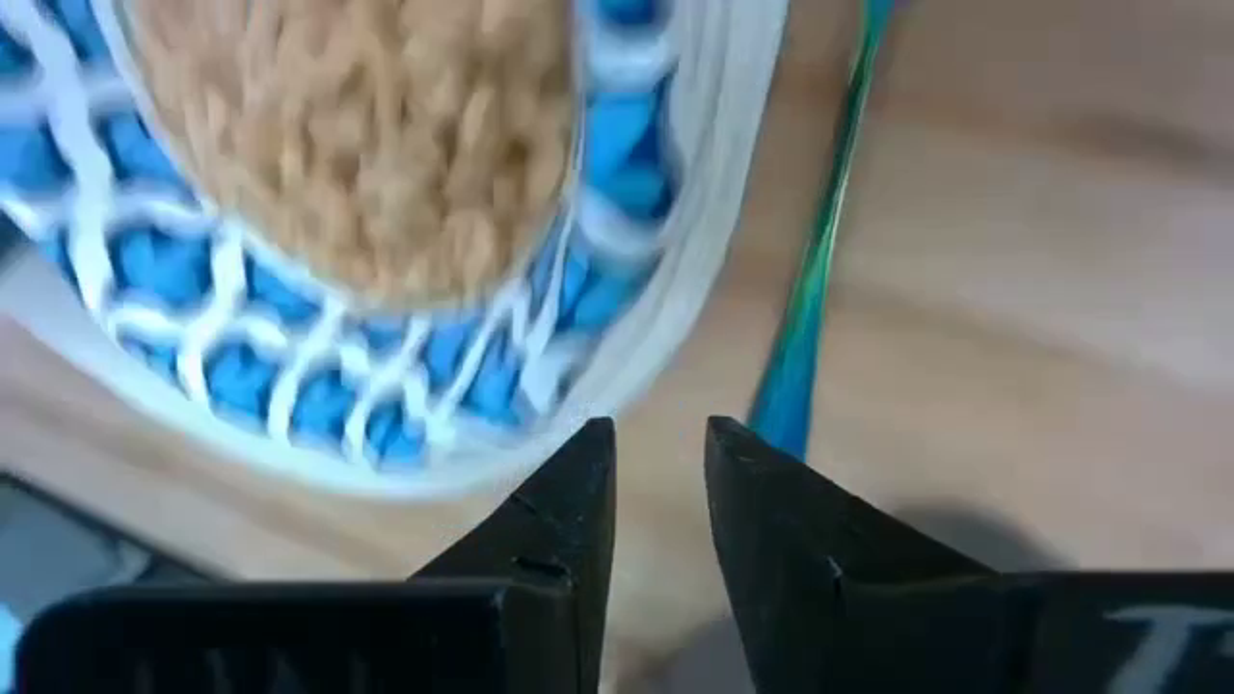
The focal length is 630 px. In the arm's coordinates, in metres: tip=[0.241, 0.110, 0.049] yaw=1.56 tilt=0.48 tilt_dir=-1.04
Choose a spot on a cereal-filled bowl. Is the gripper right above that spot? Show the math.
Cereal-filled bowl: at (375, 203)
Spot straight below the gripper: (762, 305)
Offset right in the picture ≈ -0.091 m
Offset up in the picture ≈ 0.020 m
Picture right, in the arm's axes = (cos(yaw), sin(yaw)) = (cos(1.56), sin(1.56)) = (0.011, 1.000)
Picture up, in the arm's axes = (-sin(yaw), cos(yaw)) = (-1.000, 0.011)
Move = offset right * picture right + offset up * picture up = -0.091 * (0.011, 1.000) + 0.020 * (-1.000, 0.011) = (-0.021, -0.091) m
New position = tip + move = (0.241, 0.110) + (-0.021, -0.091) = (0.220, 0.019) m
Distance to move = sqrt((-0.021)^2 + (-0.091)^2) = 0.093 m
Lined up (within 0.02 m)? 0.093 >= 0.02, so no
